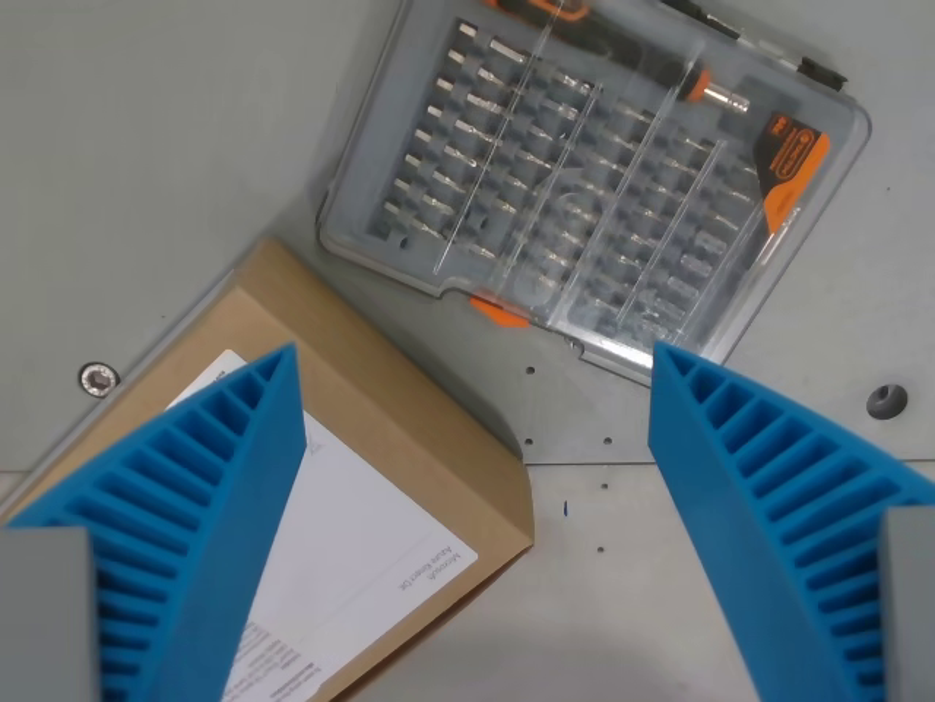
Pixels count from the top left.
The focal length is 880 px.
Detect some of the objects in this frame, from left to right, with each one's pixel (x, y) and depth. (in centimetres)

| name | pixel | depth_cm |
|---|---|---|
| brown cardboard box | [355, 382] | 32.2 |
| clear screwdriver bit case | [618, 179] | 33.2 |

